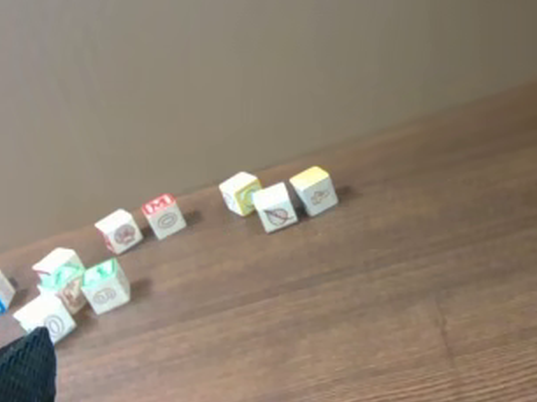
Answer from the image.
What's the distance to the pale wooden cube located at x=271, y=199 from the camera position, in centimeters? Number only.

51.0

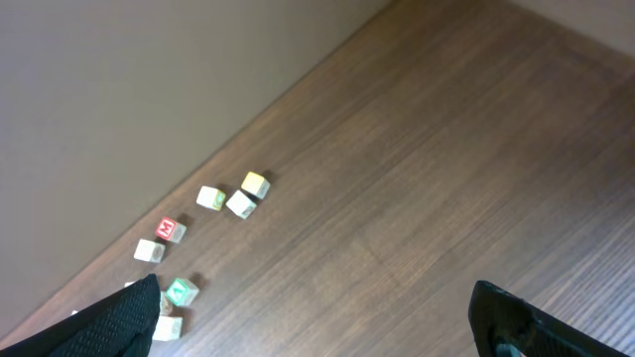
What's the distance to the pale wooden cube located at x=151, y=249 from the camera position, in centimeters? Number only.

51.9

